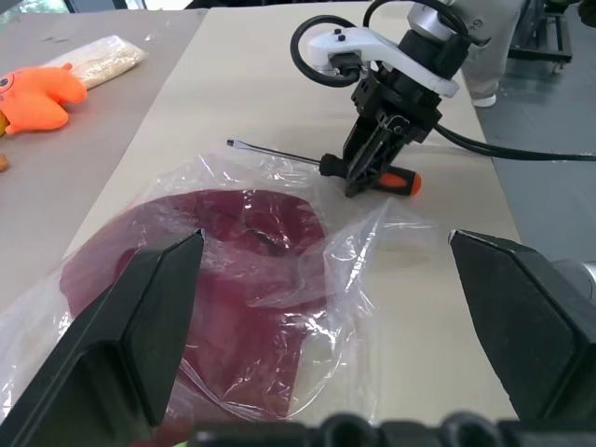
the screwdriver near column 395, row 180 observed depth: 29 centimetres
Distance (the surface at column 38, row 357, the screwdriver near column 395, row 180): 27 centimetres
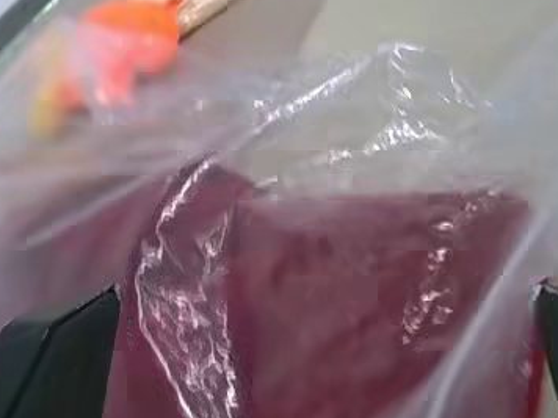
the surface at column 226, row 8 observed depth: 42 centimetres
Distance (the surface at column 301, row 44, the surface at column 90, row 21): 13 centimetres
